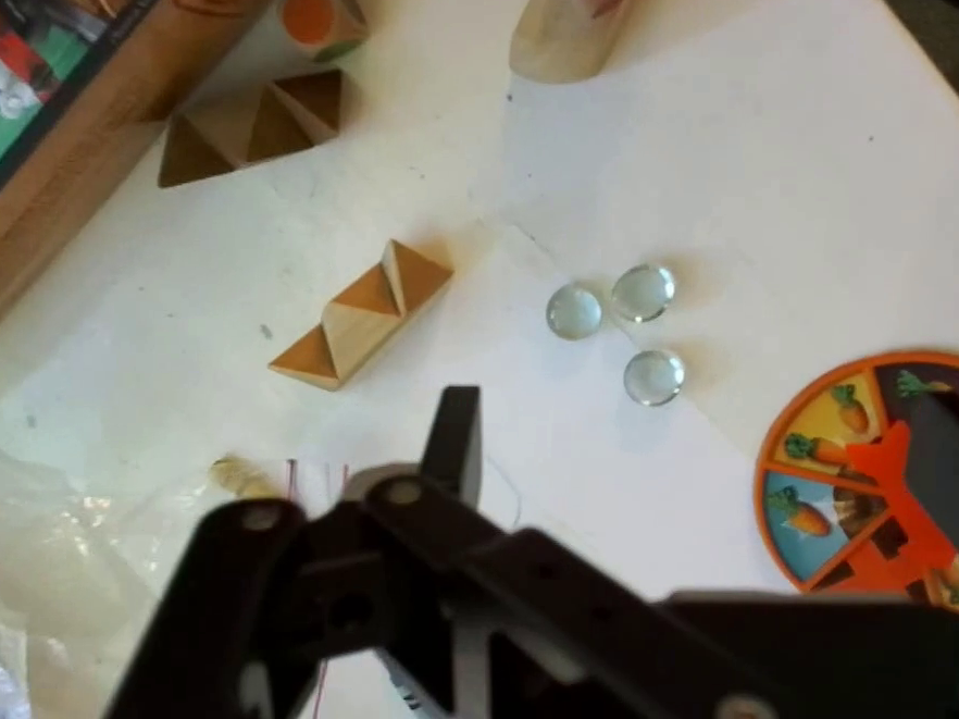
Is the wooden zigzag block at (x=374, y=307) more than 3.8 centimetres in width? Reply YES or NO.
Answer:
NO
